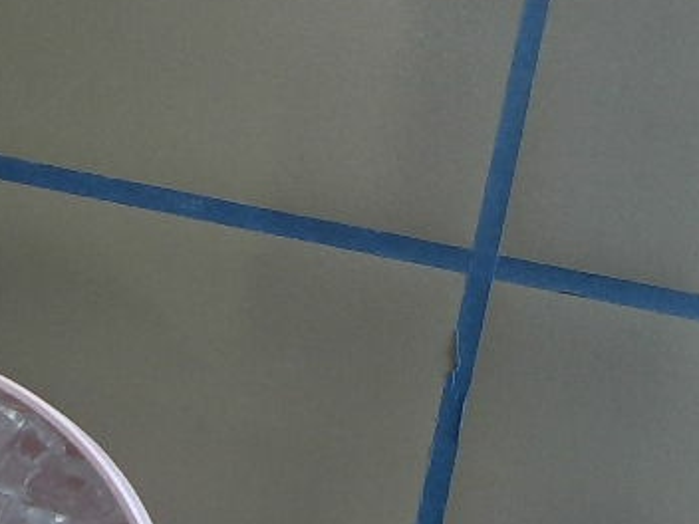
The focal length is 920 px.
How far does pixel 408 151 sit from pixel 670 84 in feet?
0.36

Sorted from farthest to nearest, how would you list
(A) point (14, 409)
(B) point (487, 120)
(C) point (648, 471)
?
1. (B) point (487, 120)
2. (C) point (648, 471)
3. (A) point (14, 409)

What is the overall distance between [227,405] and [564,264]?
0.15 m

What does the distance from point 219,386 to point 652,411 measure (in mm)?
171

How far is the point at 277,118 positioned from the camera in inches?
15.06

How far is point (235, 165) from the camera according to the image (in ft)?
1.25

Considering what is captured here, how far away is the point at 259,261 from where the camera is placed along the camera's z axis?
374 mm

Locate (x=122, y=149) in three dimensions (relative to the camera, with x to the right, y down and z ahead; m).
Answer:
(-0.095, -0.047, 0.383)

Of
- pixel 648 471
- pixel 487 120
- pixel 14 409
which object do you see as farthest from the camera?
pixel 487 120

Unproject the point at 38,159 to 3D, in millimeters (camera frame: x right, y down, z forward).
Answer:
(-130, -43, 384)

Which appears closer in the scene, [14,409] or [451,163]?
[14,409]

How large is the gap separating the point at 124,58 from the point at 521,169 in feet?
0.56

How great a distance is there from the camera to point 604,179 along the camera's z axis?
373mm

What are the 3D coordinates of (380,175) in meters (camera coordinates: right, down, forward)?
(0.013, -0.035, 0.377)

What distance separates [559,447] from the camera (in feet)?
1.18

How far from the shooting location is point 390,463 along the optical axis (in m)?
0.36

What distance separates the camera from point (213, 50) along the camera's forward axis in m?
0.39

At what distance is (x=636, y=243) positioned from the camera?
0.37 metres

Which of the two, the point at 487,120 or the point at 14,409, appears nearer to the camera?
the point at 14,409

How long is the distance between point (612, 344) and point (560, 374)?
0.02 m

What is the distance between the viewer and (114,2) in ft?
1.29

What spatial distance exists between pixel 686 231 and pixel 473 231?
0.08m

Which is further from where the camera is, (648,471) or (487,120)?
(487,120)
